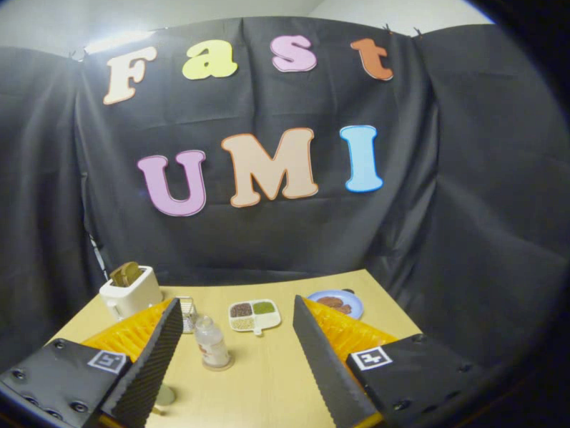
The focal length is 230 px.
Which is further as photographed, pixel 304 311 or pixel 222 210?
pixel 222 210

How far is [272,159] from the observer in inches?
34.17

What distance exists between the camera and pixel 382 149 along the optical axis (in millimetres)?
881

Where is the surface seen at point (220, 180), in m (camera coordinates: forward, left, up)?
(0.880, 0.248, 0.149)

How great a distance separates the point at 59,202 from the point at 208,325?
3.205 ft

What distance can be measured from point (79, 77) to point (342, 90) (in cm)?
131.5

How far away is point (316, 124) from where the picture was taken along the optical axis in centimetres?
84.6

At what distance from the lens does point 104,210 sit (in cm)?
87.5

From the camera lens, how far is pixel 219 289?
0.82 meters

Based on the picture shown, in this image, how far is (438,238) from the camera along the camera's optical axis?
2.922ft

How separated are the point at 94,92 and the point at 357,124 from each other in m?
1.25

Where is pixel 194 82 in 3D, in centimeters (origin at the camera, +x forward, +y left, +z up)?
(76.3, 34.1, 62.0)

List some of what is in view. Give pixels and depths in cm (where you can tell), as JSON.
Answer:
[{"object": "wooden table", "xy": [267, 394]}, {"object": "small clear bottle", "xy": [212, 341]}, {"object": "white toaster", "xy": [129, 292], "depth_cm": 53.4}, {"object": "blue plate", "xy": [335, 303]}]

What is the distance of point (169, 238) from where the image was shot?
3.084ft

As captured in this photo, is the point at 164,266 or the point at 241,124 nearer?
the point at 241,124

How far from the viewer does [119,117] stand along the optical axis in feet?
2.53

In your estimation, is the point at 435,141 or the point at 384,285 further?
the point at 384,285

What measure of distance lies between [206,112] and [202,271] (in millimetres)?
789
